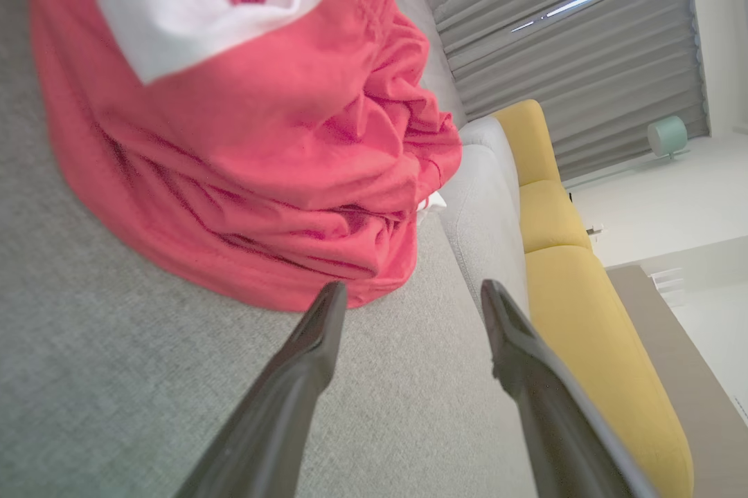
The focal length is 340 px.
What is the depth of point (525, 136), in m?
2.632
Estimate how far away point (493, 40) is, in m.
3.104
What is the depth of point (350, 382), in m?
0.188
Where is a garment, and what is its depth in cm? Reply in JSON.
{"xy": [255, 158], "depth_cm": 10.9}
